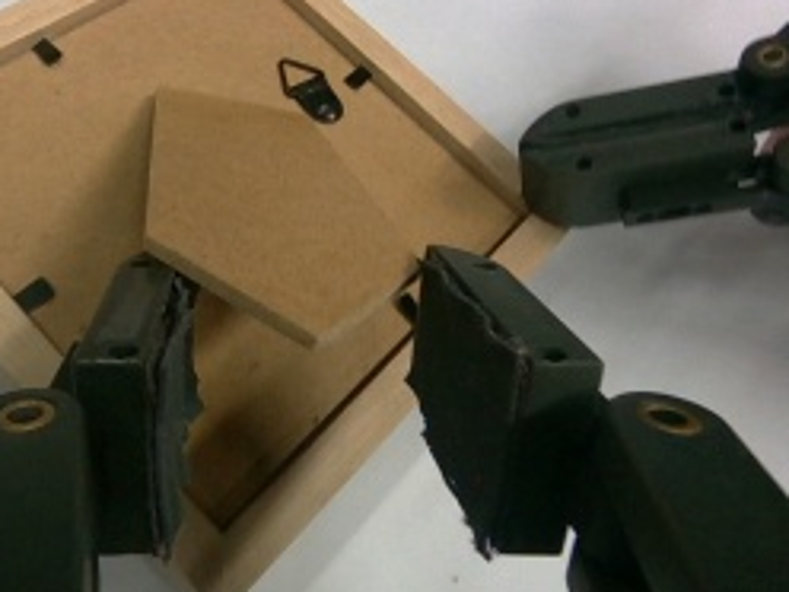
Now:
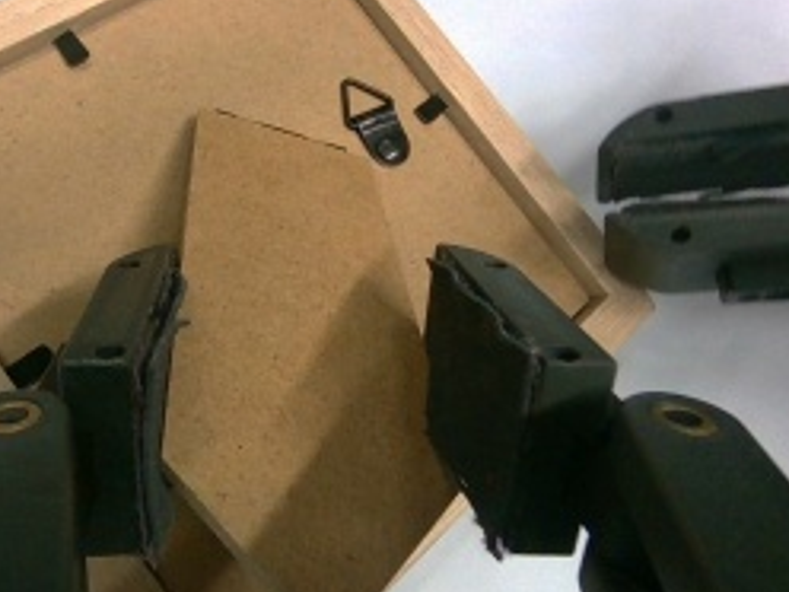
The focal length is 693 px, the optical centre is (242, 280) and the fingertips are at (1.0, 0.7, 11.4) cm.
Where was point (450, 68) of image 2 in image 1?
[371, 44]
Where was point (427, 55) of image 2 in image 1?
[350, 36]
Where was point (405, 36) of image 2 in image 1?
[329, 23]
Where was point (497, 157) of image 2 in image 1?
[421, 110]
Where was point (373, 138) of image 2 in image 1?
[311, 103]
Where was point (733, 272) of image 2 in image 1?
[630, 195]
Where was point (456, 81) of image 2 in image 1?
[377, 53]
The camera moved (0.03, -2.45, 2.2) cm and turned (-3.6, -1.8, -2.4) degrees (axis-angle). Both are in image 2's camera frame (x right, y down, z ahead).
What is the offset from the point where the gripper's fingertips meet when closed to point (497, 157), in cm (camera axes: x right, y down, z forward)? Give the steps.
Same point in image 1: (421, 110)
Lens distortion: small
Corrected for the turn = (421, 110) rotated by (3.6, 1.8, 2.4) degrees = (456, 70)
Disparity in y = 70 - 157 = -87 px
Pixels from centre = 70 - 280 = -210 px
Depth = (focal length * move down - pixels from centre * move ahead) / disparity = (693 * (-2.45) - (-210) * 2.2) / (-87) = (-1697.85 - (-462)) / (-87) = -1235.85 / (-87) = 14.2 cm
Right of the camera = (x - centre x) * depth / focal length = (497 - 242) * 14.2 / 693 = 5.2 cm
Down from the camera = (y - centre y) * depth / focal length = (157 - 280) * 14.2 / 693 = -2.5 cm
Offset = (right, down, depth) - fingertips = (5.2, -2.5, 14.2) - (1.0, 0.7, 11.4) = (4.2, -3.2, 2.8) cm
Would closing now pinch that exact spot? no
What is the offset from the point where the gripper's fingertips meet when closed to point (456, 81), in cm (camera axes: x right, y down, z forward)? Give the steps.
Same point in image 1: (377, 53)
Lens distortion: small
Corrected for the turn = (377, 53) rotated by (3.6, 1.8, 2.4) degrees = (414, 8)
Disparity in y = 8 - 81 = -73 px
Pixels from centre = 8 - 280 = -272 px
Depth = (focal length * move down - pixels from centre * move ahead) / disparity = (693 * (-2.45) - (-272) * 2.2) / (-73) = (-1697.85 - (-598.4)) / (-73) = -1099.45 / (-73) = 15.1 cm
Right of the camera = (x - centre x) * depth / focal length = (456 - 242) * 15.1 / 693 = 4.7 cm
Down from the camera = (y - centre y) * depth / focal length = (81 - 280) * 15.1 / 693 = -4.3 cm
Offset = (right, down, depth) - fingertips = (4.7, -4.3, 15.1) - (1.0, 0.7, 11.4) = (3.7, -5.0, 3.7) cm
Would closing now pinch that exact spot? no
